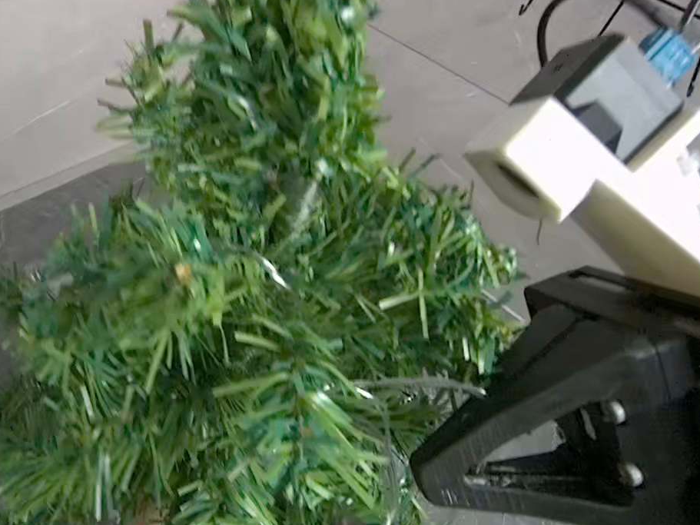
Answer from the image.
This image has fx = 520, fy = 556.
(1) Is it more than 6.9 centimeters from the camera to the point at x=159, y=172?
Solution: Yep
